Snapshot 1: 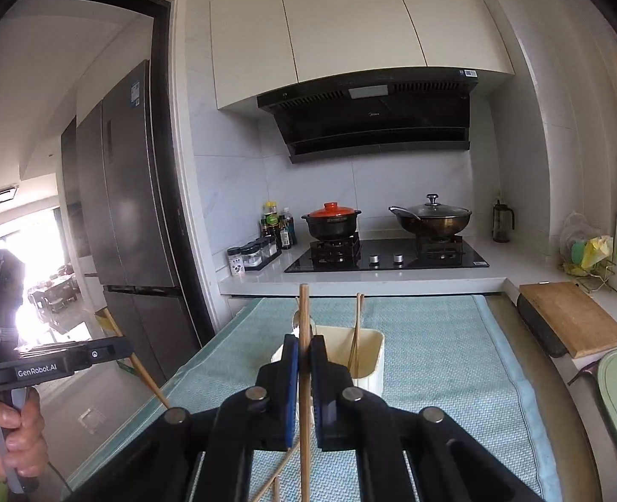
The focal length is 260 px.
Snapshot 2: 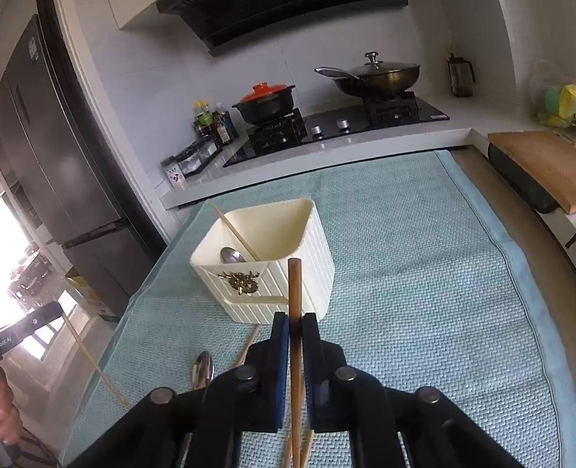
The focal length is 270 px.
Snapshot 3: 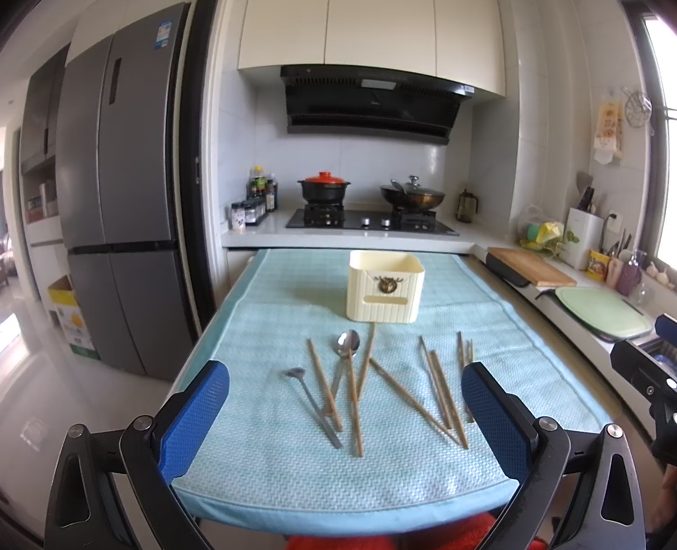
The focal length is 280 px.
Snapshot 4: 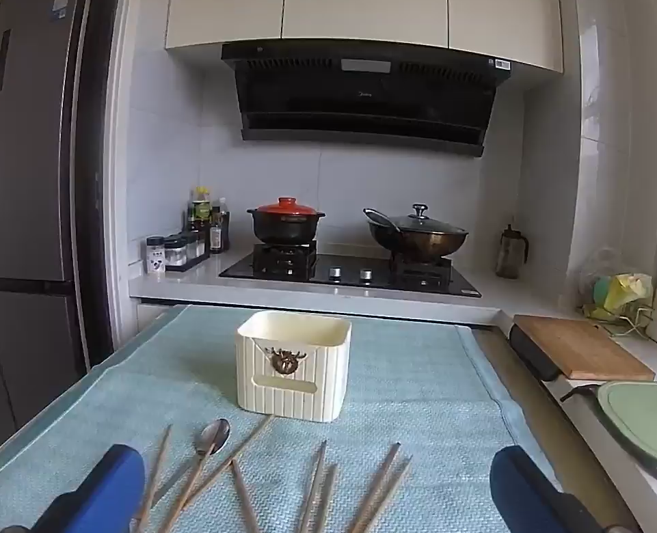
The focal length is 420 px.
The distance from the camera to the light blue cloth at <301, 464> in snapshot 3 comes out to 28.9 cm.
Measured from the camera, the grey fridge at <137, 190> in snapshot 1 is 92.3 cm away.
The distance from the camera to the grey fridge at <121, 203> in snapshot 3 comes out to 87.9 cm.
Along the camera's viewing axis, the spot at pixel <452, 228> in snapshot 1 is 85.3 cm out.
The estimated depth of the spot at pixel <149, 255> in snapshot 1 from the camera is 99.1 cm.
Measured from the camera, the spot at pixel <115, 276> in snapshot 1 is 115.4 cm away.
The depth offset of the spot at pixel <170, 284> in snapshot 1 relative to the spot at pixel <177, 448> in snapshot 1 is 94.3 cm.
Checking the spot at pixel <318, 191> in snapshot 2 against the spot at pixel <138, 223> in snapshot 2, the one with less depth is the spot at pixel <318, 191> in snapshot 2.
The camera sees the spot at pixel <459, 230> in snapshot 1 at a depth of 86.3 cm.
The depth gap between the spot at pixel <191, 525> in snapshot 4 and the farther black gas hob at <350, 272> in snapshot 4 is 94.4 cm.
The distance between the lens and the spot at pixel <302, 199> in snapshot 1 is 138.3 cm.
